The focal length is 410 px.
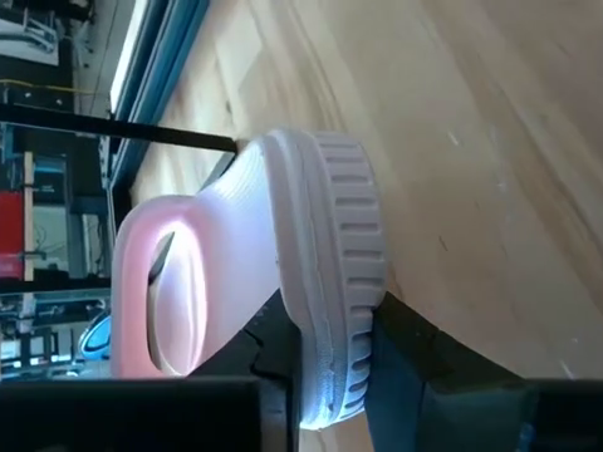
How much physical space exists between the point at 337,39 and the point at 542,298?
0.125 meters

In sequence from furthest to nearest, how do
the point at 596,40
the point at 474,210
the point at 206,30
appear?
the point at 206,30 → the point at 474,210 → the point at 596,40

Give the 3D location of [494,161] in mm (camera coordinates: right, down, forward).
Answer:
(54, -18, 114)

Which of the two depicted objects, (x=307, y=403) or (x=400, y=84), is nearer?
(x=307, y=403)

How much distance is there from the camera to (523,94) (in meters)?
0.108

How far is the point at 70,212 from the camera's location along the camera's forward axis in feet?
9.687

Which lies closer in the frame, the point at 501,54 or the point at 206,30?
the point at 501,54

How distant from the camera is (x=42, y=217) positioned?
2985mm

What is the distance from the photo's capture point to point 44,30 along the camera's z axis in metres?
4.283

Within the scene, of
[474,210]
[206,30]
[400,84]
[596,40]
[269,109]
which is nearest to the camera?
[596,40]

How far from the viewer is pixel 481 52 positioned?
11.8cm

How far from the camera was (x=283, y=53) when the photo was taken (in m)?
0.203

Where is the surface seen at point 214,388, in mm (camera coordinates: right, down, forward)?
(-7, 14, 34)

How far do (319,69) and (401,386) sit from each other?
5.79 inches

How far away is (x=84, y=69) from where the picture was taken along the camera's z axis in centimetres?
430.2

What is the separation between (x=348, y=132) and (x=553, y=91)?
0.076m

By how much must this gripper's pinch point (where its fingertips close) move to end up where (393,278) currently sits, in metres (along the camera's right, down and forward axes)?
(0.023, -0.002, 0.034)

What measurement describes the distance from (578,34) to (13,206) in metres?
3.371

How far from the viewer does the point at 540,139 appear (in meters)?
0.104

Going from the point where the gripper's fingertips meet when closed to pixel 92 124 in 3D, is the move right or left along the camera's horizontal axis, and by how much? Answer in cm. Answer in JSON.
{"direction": "left", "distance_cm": 11.1}

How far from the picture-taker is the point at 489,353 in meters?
0.115

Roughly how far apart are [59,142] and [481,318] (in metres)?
3.818

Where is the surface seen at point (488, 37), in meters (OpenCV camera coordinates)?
(0.053, -0.054, 0.116)

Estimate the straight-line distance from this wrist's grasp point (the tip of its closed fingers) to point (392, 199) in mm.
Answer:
51

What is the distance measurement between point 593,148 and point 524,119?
1.9 cm

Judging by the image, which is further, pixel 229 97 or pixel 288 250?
pixel 229 97

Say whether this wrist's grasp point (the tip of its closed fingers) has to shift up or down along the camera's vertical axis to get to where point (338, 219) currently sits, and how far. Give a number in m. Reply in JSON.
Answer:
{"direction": "up", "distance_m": 0.022}
